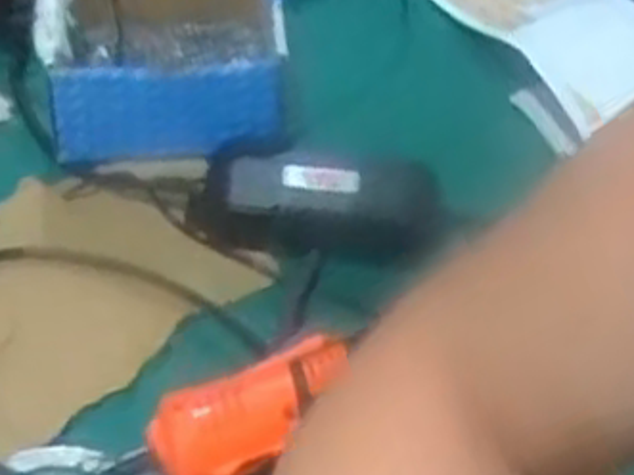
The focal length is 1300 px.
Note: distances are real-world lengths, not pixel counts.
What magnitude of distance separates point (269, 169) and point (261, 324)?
8.4 cm

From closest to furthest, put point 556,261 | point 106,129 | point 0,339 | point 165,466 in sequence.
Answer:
point 556,261 → point 165,466 → point 0,339 → point 106,129

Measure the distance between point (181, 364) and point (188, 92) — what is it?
152mm

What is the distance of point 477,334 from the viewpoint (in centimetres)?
33.9

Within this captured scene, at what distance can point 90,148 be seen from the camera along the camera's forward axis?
72.3 cm

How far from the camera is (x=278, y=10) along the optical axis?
0.71 m

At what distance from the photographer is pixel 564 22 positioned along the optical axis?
0.78 metres

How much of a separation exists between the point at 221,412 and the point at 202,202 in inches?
5.88

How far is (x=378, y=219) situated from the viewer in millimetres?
688

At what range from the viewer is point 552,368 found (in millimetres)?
324

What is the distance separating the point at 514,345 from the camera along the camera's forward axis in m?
0.33

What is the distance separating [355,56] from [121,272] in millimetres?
179

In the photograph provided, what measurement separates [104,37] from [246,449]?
11.22 inches

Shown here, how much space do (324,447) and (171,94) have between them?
15.46 inches

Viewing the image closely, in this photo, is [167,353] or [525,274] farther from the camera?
[167,353]

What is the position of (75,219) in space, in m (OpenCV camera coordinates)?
(-0.130, -0.010, 0.697)

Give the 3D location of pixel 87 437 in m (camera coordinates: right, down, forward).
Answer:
(-0.110, 0.096, 0.620)

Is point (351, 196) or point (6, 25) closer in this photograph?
point (351, 196)

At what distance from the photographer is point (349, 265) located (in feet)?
2.25

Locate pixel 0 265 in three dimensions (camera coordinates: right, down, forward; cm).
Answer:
(-16.2, 1.4, 65.8)

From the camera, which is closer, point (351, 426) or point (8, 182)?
point (351, 426)

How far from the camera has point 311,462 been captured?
0.34 m

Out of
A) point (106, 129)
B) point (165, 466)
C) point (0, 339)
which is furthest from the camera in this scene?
point (106, 129)
